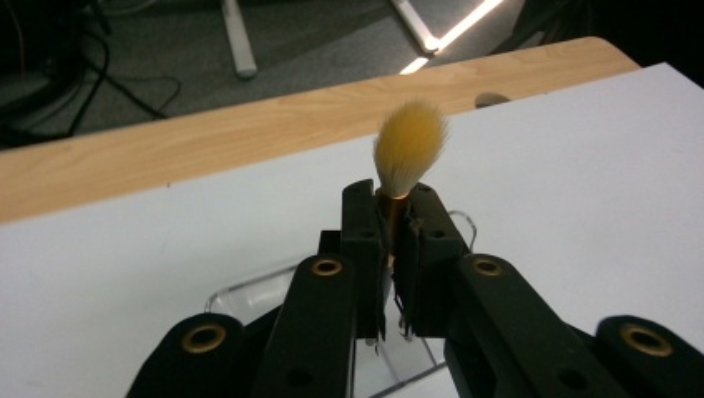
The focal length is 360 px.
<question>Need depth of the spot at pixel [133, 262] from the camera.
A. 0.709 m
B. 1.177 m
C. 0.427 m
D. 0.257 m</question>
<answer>D</answer>
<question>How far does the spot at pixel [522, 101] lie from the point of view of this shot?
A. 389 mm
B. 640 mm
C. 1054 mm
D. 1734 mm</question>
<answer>A</answer>
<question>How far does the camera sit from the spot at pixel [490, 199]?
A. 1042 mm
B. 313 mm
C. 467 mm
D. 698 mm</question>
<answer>B</answer>
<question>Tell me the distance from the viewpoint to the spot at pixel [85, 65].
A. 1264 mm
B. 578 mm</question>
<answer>A</answer>
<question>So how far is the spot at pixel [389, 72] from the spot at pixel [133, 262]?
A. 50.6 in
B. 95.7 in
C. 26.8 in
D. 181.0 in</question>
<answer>A</answer>
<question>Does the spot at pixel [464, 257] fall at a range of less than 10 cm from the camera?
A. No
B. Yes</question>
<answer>B</answer>
